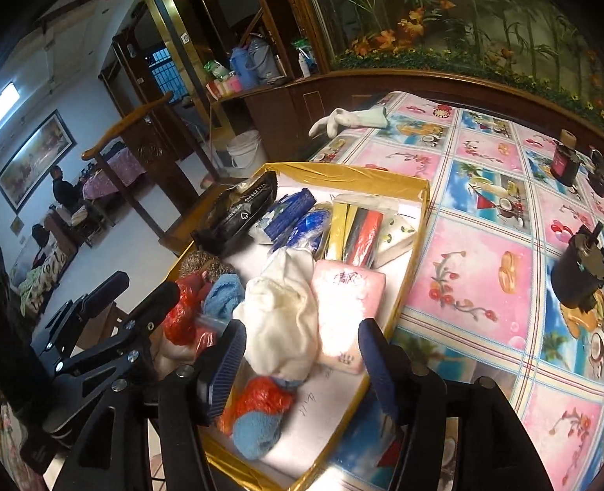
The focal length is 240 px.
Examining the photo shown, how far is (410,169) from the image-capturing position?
306 mm

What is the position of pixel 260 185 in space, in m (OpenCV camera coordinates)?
(-0.048, -0.070, 0.270)

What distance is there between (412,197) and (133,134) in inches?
38.01

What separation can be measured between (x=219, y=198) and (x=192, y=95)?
2.18m

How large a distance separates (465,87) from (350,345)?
49.92 inches

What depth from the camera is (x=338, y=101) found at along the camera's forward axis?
1.26m

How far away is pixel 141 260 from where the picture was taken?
1.75 metres

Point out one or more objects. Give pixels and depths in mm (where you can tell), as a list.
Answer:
- pink tissue pack (345, 311): 155 mm
- dark cup (579, 271)
- white cloth (282, 318): 141 mm
- counter (493, 228): 206 mm

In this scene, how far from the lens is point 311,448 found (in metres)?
0.13

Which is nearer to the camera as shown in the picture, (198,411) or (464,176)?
(198,411)

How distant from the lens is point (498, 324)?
0.14 meters

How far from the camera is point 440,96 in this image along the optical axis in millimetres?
882

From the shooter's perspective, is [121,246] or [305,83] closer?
[305,83]

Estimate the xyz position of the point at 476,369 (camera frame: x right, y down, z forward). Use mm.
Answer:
(134, 92, 130)

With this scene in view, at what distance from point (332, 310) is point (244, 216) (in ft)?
0.51

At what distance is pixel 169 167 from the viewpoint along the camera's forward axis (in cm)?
83.1

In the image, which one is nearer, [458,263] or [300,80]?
[458,263]

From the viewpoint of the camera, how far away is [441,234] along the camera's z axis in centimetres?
22.4
